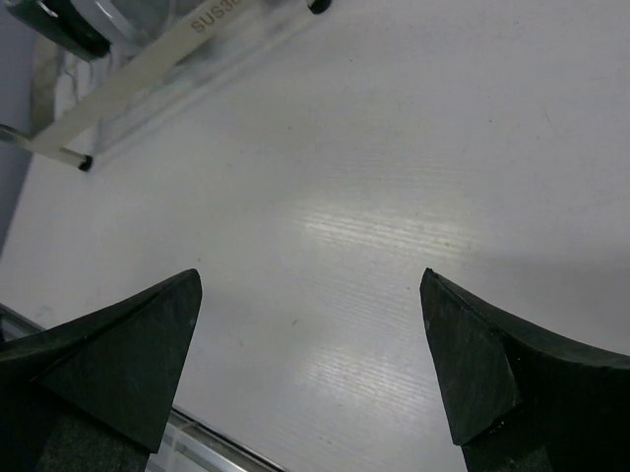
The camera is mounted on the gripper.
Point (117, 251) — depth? 18.1in
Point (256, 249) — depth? 14.1in
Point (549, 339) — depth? 3.3in
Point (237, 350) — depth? 13.6in
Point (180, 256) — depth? 15.9in
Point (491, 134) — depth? 10.9in
